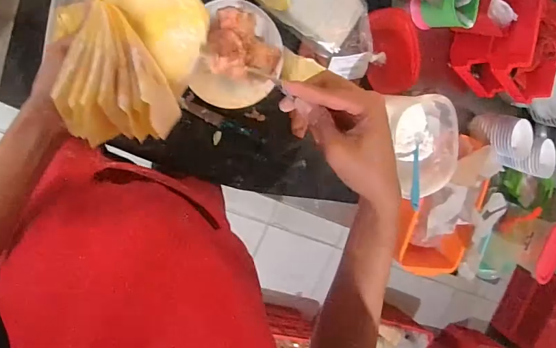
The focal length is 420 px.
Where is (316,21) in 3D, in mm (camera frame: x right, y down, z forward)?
(75, -256, 689)

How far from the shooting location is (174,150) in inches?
26.85

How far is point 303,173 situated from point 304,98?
0.415 meters

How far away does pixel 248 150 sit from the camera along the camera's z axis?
738 millimetres

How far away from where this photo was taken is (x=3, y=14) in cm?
50.9

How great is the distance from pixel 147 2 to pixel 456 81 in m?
0.828

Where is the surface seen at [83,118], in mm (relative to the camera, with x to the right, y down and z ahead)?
(-162, -48, 326)

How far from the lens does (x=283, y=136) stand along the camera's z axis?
763 mm

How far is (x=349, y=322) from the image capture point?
46.1 centimetres

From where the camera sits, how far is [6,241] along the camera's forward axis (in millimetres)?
326

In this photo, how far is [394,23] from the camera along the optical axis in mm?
813

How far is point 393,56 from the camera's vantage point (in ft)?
2.702

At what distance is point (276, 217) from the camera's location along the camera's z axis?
1.696 m

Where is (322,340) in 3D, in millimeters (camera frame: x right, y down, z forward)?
(62, 198, 486)
